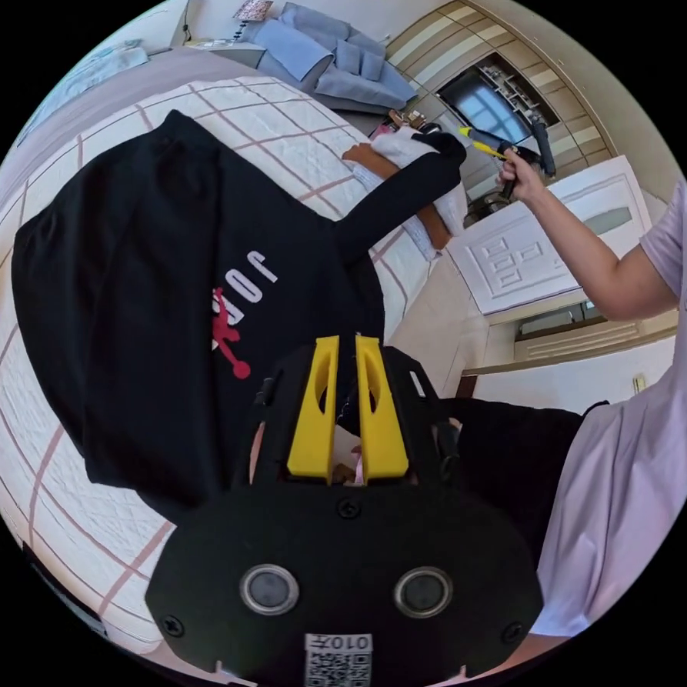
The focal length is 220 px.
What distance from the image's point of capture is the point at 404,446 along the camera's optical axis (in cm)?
6.9

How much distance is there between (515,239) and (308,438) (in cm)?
214.2

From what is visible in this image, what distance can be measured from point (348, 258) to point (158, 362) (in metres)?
0.32

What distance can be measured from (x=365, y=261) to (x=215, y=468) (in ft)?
1.28

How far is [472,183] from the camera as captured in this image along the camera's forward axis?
2.34 metres

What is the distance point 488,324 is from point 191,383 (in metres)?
2.54

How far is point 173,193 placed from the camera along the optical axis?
0.715 ft

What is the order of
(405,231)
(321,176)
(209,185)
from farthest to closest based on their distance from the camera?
(405,231), (321,176), (209,185)

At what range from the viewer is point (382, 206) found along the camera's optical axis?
332mm

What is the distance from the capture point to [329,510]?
0.152ft

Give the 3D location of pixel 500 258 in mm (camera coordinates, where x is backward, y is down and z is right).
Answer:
(-1528, -743, 1392)

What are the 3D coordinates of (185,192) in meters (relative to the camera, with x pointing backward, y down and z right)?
(-0.229, -0.233, -0.245)

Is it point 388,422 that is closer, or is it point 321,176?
point 388,422

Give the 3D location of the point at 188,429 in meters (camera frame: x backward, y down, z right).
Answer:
(-0.199, 0.100, -0.179)

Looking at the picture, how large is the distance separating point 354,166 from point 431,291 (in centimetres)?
123.7

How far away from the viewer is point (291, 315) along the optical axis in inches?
11.61

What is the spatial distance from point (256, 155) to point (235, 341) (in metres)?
0.38

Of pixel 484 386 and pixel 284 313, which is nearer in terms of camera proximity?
pixel 284 313

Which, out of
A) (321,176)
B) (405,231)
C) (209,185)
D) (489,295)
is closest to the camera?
(209,185)

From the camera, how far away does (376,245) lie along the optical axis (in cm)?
41.3

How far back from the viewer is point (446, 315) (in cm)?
154.6

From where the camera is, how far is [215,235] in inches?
9.90

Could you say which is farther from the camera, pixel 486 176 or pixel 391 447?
pixel 486 176
